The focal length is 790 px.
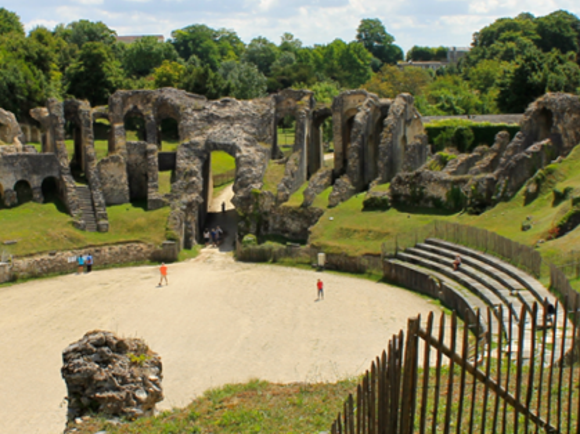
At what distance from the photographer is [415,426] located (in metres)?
8.32

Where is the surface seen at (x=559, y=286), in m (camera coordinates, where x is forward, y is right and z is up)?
(19.80, 6.41, -1.65)

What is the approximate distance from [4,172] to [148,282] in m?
10.0

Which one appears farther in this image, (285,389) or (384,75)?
(384,75)

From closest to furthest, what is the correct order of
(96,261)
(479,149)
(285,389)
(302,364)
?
1. (285,389)
2. (302,364)
3. (96,261)
4. (479,149)

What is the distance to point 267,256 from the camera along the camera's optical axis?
30489mm

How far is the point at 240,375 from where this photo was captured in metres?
18.1

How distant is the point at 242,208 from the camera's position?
34532 mm

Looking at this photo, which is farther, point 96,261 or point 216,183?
point 216,183

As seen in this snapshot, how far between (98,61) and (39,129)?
1128 cm

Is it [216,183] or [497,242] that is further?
[216,183]

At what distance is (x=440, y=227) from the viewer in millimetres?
28376

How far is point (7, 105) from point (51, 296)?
2458cm

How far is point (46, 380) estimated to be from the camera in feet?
59.0

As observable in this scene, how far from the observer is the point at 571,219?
85.0ft

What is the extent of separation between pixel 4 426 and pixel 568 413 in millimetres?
11723

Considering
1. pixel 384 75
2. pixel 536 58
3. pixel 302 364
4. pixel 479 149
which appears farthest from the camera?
pixel 384 75

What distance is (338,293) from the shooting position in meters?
25.5

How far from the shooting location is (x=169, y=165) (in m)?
42.6

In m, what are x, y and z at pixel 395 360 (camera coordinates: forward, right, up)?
(7.19, 0.91, -1.26)

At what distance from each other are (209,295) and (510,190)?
12969 millimetres

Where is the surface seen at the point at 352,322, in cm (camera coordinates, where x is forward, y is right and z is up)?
(2219, 167, -289)

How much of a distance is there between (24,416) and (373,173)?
25549 millimetres
